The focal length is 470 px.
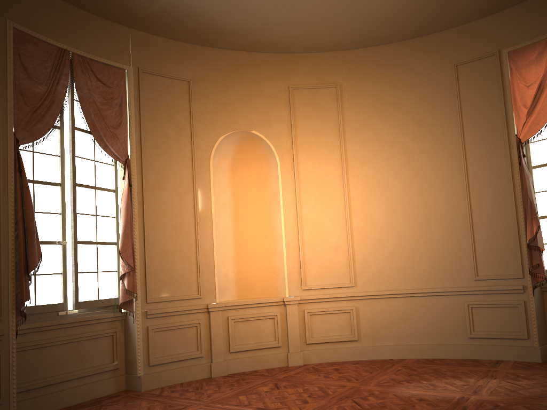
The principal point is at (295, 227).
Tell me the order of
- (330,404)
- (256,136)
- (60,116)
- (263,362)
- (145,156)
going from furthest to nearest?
(256,136)
(263,362)
(145,156)
(60,116)
(330,404)

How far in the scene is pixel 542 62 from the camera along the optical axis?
553cm

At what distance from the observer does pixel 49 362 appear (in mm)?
4753

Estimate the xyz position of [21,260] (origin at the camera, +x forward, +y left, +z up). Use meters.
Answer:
(4.30, 2.48, -0.30)

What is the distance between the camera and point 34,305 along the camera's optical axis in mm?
4683

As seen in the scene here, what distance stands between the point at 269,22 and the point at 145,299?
363 centimetres

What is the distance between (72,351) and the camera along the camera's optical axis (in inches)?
195

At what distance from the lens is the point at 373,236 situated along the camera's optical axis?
20.9 feet

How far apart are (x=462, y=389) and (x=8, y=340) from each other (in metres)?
4.18

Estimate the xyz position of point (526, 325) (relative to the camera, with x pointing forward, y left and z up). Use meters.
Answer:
(5.55, -2.71, -1.16)

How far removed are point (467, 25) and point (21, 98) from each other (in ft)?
17.3

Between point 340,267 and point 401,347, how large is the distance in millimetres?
1301

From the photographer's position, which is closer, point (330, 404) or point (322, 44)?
point (330, 404)

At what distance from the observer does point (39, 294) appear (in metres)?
4.74

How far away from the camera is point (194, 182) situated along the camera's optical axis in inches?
235

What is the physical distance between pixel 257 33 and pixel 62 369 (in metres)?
4.52

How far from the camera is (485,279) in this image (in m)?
5.84

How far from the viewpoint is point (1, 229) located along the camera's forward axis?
13.8 ft

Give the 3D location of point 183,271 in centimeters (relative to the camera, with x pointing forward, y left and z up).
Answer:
(578, 137, -55)

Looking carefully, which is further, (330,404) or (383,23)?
(383,23)

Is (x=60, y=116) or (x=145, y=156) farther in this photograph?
(x=145, y=156)

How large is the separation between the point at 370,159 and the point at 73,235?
3812 mm

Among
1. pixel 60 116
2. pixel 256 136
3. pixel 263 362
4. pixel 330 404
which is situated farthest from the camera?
pixel 256 136
